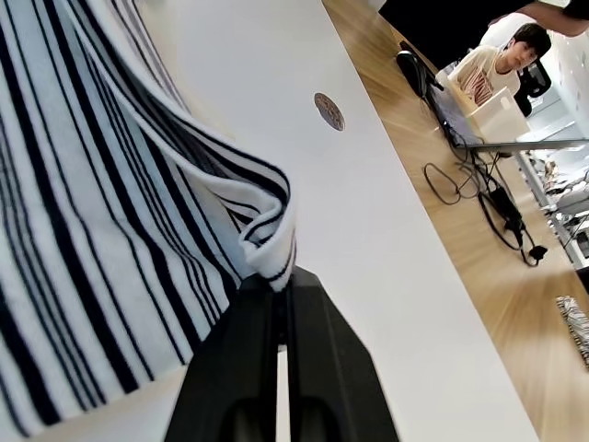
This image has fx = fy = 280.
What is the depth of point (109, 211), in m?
0.12
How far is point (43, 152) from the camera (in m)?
0.11
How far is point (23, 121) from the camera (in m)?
0.11
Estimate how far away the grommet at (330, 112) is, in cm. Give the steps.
Physical size ~ 4.9 cm
Endpoints: (313, 96), (345, 127)
Apparent size = sqrt((345 - 313)**2 + (127 - 96)**2) = 45 px
Distance from the camera = focal length * physical size / apparent size = 280 * 4.9 / 45 = 30.5 cm
